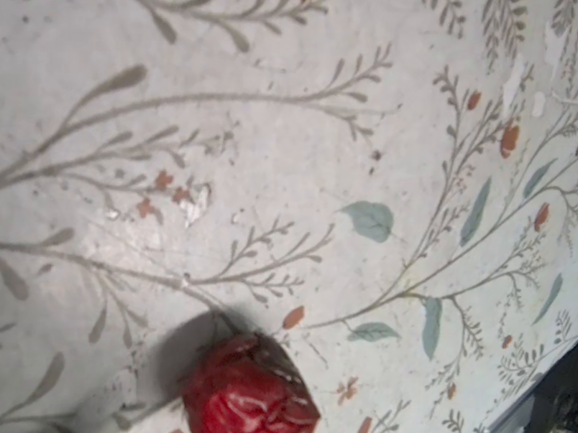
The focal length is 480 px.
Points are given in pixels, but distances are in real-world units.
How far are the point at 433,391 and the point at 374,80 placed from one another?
0.134 meters

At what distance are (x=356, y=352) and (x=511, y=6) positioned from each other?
10.8 cm

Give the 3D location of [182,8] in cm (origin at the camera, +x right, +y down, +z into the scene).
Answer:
(-2.0, -3.5, 9.0)

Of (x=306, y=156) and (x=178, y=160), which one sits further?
(x=306, y=156)

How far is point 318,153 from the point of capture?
127 millimetres

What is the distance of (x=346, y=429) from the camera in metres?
0.175

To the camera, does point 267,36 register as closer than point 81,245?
No

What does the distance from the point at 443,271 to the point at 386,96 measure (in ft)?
0.247

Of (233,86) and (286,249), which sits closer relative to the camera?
(233,86)

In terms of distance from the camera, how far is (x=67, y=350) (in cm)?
8.7

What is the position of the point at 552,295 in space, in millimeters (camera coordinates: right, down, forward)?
(125, 39, 280)

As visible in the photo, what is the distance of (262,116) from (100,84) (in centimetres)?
3.9

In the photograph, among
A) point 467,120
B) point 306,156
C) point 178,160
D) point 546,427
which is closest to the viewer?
point 178,160

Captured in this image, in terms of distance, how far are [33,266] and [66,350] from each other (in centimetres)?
1.9

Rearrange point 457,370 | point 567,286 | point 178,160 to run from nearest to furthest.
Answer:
point 178,160, point 457,370, point 567,286

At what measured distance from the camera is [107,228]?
0.088 m

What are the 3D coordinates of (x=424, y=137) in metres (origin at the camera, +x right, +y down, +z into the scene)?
(0.037, -0.021, 0.159)

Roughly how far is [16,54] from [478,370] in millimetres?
231

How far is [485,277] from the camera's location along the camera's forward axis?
0.718 ft

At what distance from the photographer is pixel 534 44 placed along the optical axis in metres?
0.190

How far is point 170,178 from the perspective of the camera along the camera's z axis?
96mm

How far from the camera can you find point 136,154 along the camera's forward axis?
0.090m

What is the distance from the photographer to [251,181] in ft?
0.371
